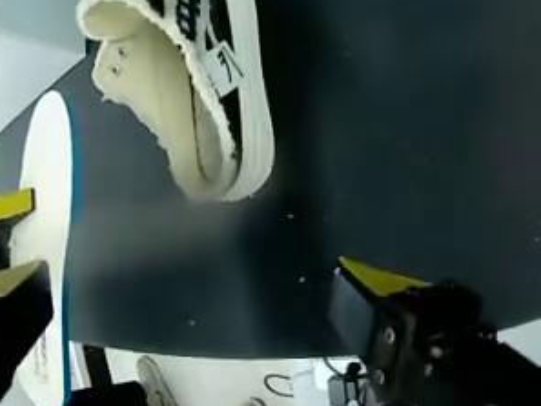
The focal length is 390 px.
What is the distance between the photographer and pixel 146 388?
4.558 ft

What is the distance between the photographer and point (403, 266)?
25.5 centimetres

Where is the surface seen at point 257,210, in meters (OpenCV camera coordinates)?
(-0.010, 0.006, 0.312)

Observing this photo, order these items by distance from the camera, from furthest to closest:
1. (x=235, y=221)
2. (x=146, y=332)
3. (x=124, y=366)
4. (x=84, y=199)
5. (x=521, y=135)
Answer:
(x=124, y=366) → (x=84, y=199) → (x=146, y=332) → (x=235, y=221) → (x=521, y=135)

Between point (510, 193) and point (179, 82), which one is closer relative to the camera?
point (510, 193)

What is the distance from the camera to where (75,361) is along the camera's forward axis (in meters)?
1.52

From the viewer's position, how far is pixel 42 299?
0.331 feet

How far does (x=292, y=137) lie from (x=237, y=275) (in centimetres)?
12.5

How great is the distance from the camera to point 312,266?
29.1 cm

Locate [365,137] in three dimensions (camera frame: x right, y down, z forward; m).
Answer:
(0.068, -0.044, 0.265)

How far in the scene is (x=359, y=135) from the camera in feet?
0.88

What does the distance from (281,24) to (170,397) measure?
1.50 metres

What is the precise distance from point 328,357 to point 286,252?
0.09 metres

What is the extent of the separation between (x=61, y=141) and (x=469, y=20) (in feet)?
0.97

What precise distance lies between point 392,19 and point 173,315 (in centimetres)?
32.9

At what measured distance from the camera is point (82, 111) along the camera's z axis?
0.44 m

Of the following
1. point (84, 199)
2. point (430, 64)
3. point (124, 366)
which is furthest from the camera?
point (124, 366)

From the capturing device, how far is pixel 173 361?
4.605ft

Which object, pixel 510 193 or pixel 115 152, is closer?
pixel 510 193

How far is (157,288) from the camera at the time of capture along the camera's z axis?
37.5 centimetres

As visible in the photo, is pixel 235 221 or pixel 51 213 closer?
pixel 51 213

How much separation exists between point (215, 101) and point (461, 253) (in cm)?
19.9

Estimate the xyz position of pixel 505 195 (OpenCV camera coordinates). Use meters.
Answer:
(0.155, 0.003, 0.218)
